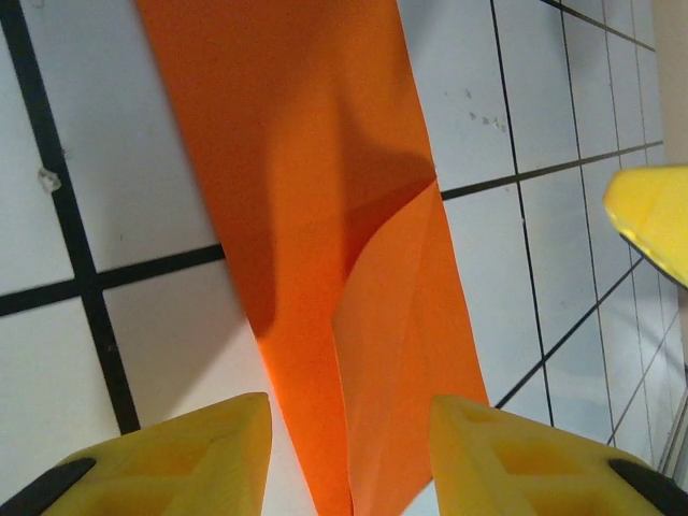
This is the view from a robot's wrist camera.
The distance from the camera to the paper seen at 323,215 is 5 inches.
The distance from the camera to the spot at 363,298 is 5 inches.
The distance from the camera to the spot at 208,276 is 4 inches.
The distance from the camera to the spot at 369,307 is 5 inches.
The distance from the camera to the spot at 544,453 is 3 inches.
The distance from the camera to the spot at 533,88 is 9 inches.
